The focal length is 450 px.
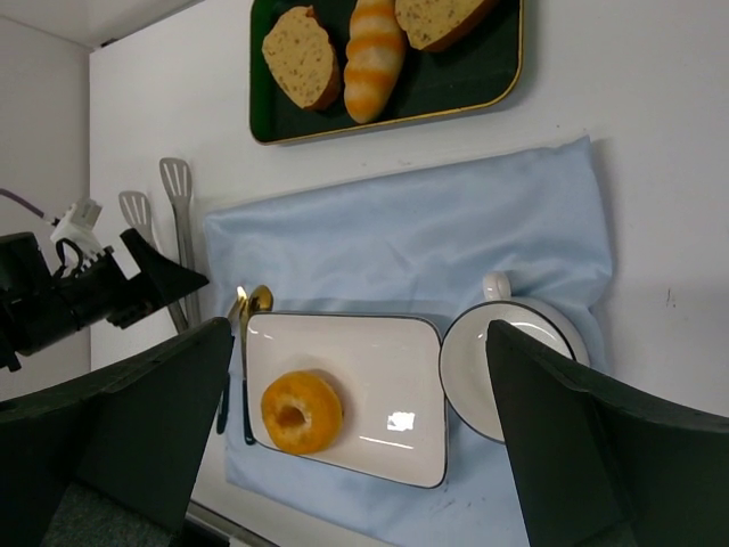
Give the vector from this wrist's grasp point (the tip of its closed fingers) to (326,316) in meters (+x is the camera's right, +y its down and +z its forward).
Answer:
(-0.044, 0.029, 0.315)

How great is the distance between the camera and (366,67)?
16.11 inches

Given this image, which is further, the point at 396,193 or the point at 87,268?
the point at 87,268

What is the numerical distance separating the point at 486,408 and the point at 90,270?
1.449ft

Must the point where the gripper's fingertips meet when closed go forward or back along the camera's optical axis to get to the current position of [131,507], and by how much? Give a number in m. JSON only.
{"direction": "back", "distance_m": 0.057}

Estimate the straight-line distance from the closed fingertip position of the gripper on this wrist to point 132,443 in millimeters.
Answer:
74

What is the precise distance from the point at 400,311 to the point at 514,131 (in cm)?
19.2

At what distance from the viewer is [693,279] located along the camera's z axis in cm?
30.8

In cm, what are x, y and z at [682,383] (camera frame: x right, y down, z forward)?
(21.8, 8.0, 31.3)

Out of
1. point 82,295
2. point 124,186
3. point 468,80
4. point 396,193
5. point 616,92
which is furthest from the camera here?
point 124,186

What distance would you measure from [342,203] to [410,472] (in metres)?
0.270

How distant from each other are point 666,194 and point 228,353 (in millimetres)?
317

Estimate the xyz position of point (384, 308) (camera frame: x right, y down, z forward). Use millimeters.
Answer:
(10, 38, 445)

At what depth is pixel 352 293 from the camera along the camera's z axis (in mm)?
467

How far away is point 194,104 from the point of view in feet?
2.014

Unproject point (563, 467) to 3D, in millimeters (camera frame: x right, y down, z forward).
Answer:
(37, 38, 86)

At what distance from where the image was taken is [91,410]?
0.260 ft

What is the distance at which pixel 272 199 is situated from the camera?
52.5 centimetres

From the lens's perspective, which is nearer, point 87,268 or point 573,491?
point 573,491

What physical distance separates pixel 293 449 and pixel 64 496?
0.419m

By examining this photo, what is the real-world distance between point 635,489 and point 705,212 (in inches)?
12.44

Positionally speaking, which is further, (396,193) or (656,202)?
(396,193)

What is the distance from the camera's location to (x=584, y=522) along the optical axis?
0.077 metres

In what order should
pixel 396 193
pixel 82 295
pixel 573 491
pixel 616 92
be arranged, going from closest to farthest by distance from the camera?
pixel 573 491 < pixel 616 92 < pixel 396 193 < pixel 82 295

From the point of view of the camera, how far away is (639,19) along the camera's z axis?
1.056 feet

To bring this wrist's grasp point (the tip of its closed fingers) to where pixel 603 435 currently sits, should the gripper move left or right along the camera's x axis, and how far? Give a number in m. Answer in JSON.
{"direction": "right", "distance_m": 0.042}

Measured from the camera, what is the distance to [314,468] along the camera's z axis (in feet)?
1.636
